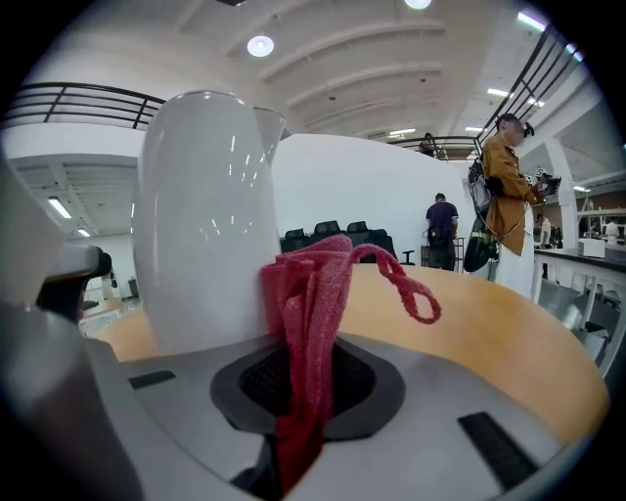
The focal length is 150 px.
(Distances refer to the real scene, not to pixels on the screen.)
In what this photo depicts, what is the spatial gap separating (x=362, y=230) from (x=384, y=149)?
1.95 m

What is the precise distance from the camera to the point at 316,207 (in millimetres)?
3353

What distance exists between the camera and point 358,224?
244.2 cm

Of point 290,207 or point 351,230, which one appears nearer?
point 351,230

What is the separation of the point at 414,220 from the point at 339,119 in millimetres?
6306

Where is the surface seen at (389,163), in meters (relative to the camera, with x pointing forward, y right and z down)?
(2.562, 1.634, -1.920)

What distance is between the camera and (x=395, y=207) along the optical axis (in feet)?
8.75

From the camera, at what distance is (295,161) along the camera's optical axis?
11.122 ft

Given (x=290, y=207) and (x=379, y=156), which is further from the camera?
(x=290, y=207)

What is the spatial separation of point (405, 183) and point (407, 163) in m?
0.43

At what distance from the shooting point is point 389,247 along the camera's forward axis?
8.409 feet

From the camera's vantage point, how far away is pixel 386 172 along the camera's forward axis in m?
2.62

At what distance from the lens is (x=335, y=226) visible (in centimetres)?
202.8

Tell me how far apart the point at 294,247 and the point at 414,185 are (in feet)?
8.74

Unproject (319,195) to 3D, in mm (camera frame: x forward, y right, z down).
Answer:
(3279, 202, -1424)

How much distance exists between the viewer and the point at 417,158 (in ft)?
7.58

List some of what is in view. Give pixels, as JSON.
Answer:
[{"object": "red cloth", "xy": [305, 314]}]

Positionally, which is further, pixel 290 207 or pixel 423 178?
pixel 290 207
